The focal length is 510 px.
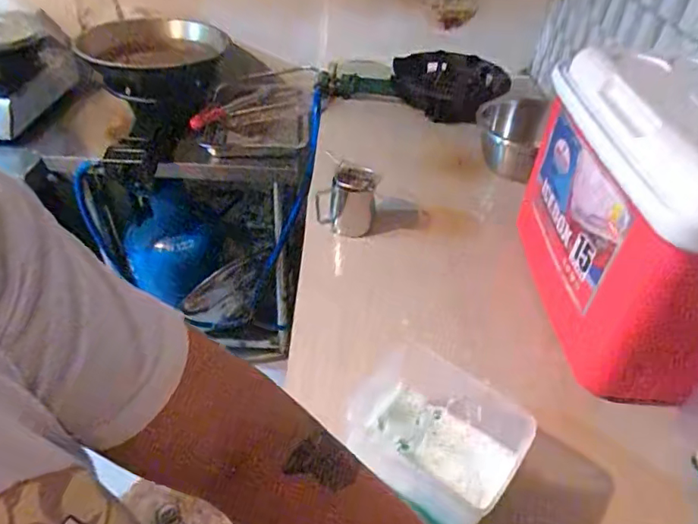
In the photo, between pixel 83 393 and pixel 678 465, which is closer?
pixel 83 393

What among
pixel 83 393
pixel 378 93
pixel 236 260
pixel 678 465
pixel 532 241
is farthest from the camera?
pixel 236 260

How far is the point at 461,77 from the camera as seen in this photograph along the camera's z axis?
1.23 m

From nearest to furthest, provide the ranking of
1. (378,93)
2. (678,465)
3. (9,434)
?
(9,434) → (678,465) → (378,93)

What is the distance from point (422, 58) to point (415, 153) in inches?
10.01

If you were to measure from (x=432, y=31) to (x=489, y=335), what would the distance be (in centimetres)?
112.0

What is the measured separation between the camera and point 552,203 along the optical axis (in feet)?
2.38

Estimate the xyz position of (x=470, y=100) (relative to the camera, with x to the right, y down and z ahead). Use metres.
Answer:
(0.281, -0.373, 1.170)

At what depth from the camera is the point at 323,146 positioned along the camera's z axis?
1.34 meters

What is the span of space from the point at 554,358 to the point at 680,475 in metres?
0.20

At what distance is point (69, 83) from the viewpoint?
126.0 centimetres

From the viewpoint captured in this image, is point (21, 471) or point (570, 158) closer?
point (21, 471)

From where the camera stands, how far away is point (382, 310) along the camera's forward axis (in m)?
0.89

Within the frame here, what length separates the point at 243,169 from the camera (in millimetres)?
1265

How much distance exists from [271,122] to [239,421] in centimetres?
105.6

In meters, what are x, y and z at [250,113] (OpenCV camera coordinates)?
(-0.249, -0.376, 1.282)

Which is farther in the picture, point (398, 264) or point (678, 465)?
point (398, 264)

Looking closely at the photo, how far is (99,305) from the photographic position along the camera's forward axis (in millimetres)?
263

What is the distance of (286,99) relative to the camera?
54.30 inches

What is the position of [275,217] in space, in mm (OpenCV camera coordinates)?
(-196, -119, 1355)

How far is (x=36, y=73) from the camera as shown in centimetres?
125.1

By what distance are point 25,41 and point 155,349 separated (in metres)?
1.30

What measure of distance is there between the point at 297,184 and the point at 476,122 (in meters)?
0.47
